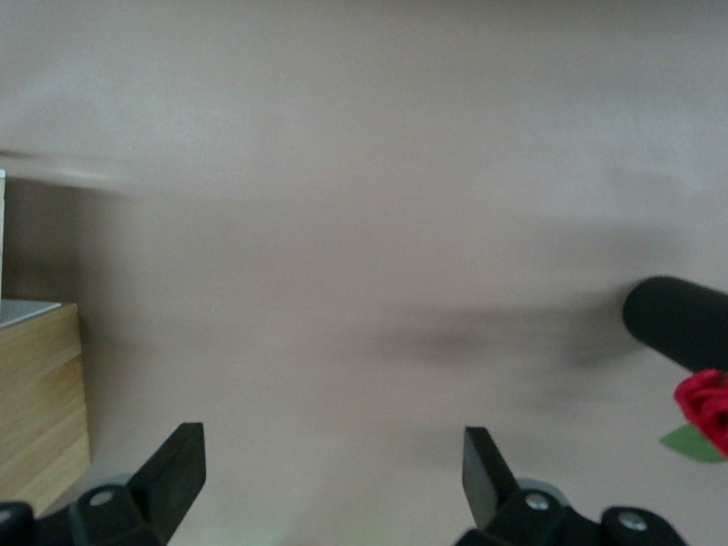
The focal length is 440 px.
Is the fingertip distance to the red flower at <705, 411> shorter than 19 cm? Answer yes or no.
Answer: No.
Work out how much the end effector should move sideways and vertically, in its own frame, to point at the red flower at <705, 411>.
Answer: Right by 23.8 cm and down by 4.6 cm.
